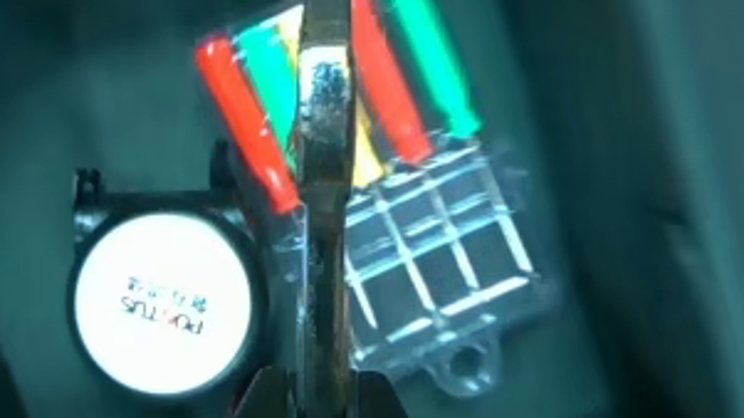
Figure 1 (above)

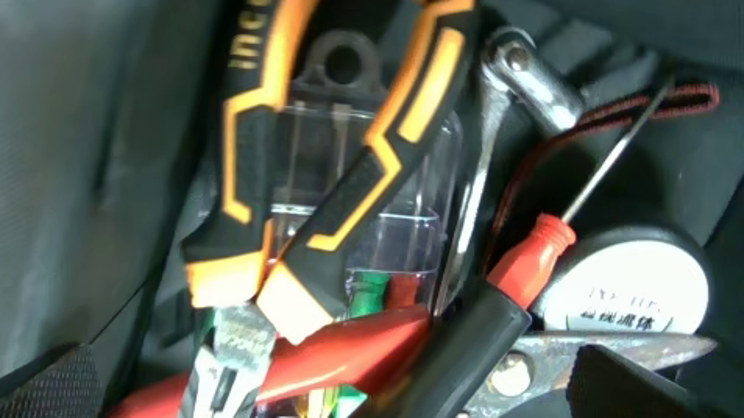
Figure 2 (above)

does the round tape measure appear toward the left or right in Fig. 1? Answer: left
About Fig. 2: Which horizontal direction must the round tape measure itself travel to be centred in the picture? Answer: left
